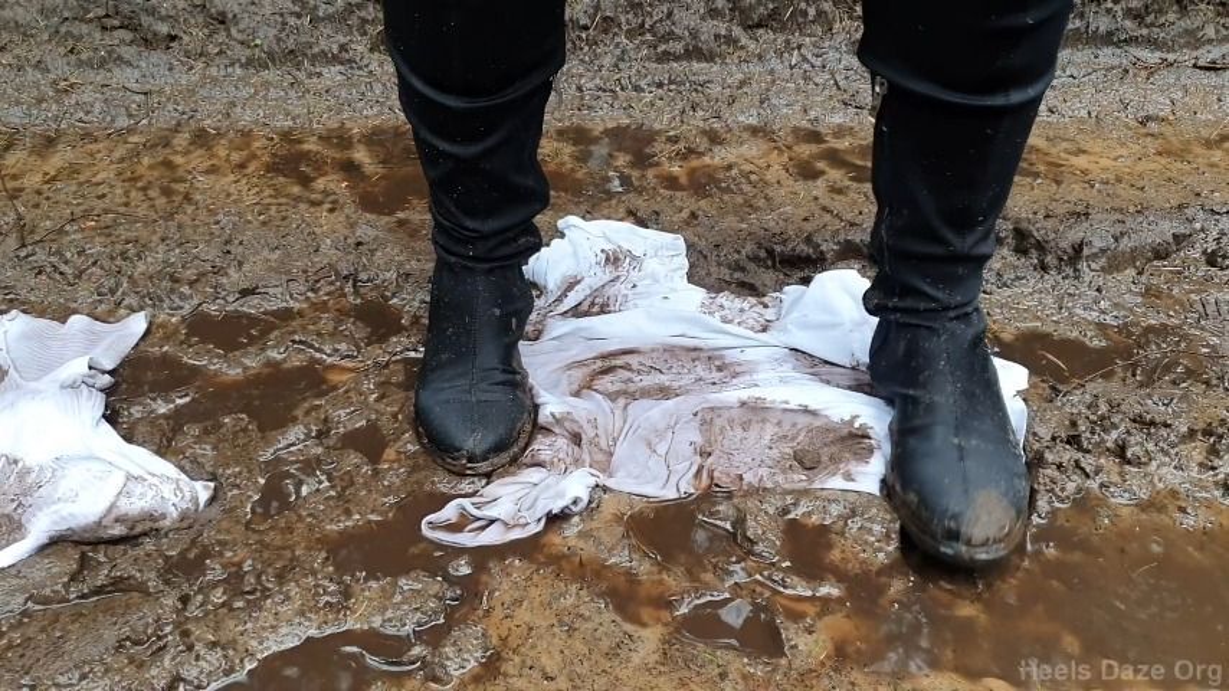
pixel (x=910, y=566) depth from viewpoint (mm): 881
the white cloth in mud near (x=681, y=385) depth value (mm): 1030
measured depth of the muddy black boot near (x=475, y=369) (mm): 947
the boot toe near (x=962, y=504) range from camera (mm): 859
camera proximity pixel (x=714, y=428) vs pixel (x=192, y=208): pixel (x=714, y=428)
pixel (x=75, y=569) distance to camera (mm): 873
